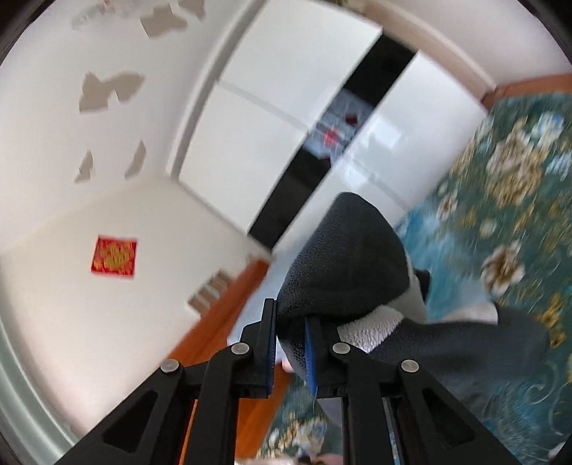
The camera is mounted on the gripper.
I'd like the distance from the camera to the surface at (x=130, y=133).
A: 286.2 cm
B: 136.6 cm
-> B
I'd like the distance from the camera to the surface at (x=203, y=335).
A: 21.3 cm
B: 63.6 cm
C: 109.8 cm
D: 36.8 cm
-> C
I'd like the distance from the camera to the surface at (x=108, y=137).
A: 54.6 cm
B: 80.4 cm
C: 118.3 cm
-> C
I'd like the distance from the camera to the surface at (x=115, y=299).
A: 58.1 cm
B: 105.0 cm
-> B
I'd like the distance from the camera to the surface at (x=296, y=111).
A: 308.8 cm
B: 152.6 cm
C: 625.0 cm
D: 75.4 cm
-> B
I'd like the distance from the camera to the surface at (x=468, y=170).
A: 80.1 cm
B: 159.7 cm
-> A
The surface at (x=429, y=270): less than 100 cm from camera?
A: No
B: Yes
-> B
